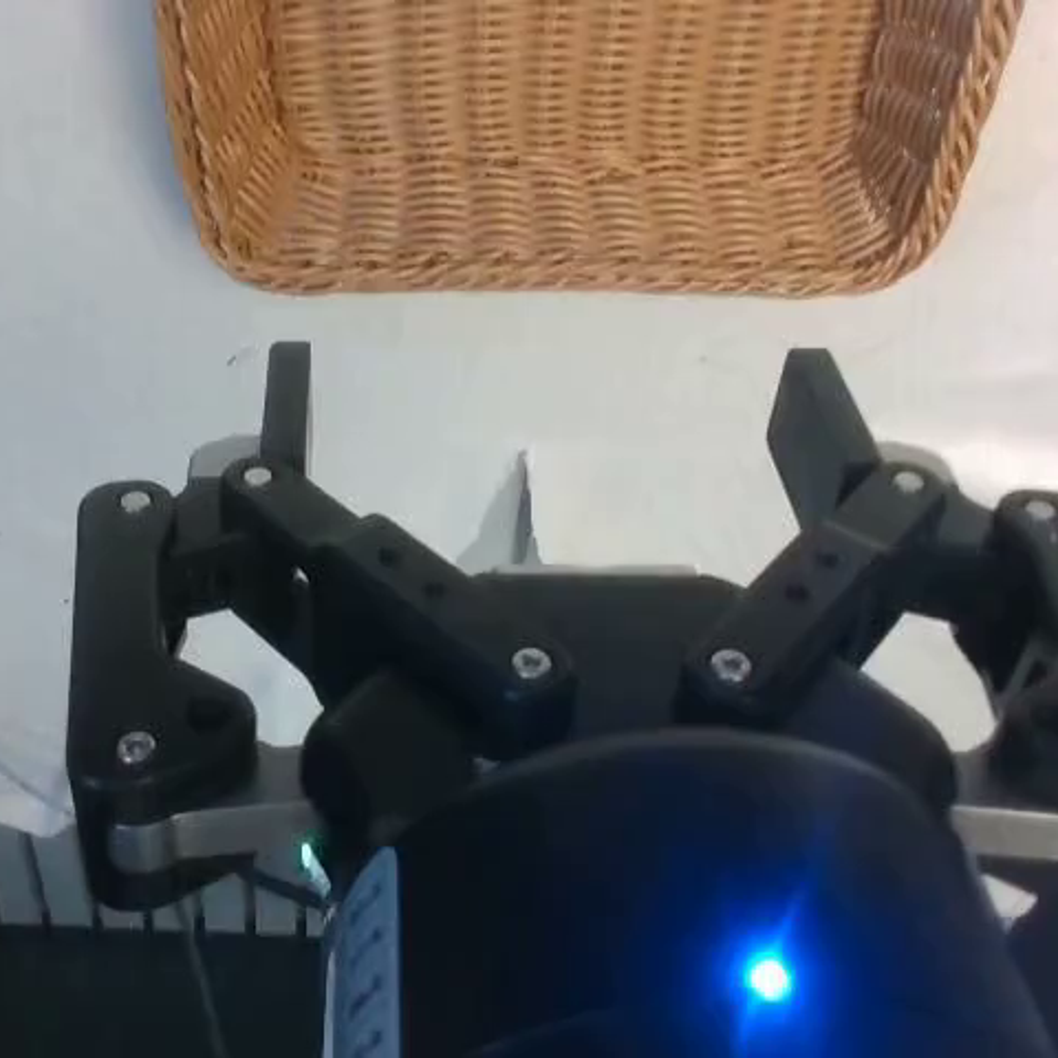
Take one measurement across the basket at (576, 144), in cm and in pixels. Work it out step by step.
True span ≈ 30.1 cm
Opposite edges: (175, 148), (975, 148)
Span in the image = 975 - 175 = 800 px
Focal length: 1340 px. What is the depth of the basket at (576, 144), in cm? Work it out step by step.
Depth = focal length × true span / span in the image = 1340 × 30.1 / 800 = 50.4 cm
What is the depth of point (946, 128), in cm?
50.4
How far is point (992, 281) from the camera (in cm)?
60.9
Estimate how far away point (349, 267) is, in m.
0.56
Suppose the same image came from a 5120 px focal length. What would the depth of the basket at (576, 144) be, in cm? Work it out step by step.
Depth = focal length × true span / span in the image = 5120 × 30.1 / 800 = 192.6 cm
